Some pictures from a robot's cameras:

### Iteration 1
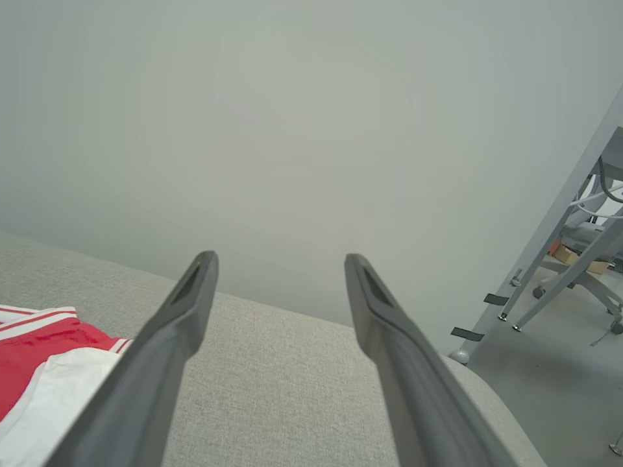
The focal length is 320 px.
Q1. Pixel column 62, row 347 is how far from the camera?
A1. Somewhere near 245mm.

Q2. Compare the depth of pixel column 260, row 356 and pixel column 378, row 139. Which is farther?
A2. It's pixel column 378, row 139.


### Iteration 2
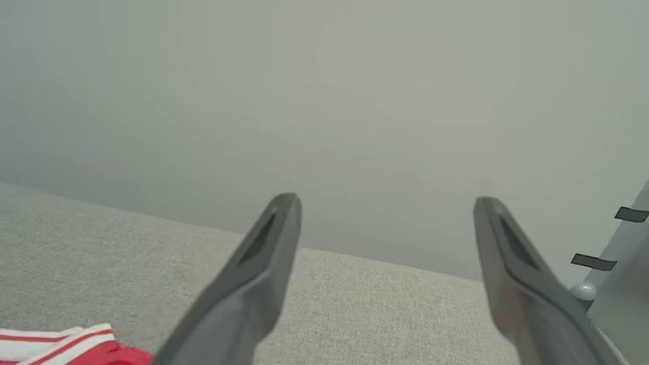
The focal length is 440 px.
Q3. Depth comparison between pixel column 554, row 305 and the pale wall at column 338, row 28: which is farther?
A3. The pale wall at column 338, row 28, it's more distant.

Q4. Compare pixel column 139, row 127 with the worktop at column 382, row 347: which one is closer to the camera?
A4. The nearer one is the worktop at column 382, row 347.

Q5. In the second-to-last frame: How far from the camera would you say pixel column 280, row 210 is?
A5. About 597mm from the camera.

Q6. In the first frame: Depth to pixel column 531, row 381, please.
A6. Looks like 1240mm.

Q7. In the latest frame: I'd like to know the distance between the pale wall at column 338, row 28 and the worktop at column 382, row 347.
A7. About 353mm.

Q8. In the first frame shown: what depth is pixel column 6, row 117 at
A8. Somewhere near 523mm.

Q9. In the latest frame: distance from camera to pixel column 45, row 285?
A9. 334mm.

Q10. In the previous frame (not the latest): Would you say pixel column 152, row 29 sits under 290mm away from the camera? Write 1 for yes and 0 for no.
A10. 0

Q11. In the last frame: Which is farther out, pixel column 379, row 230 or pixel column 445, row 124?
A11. Probably pixel column 379, row 230.

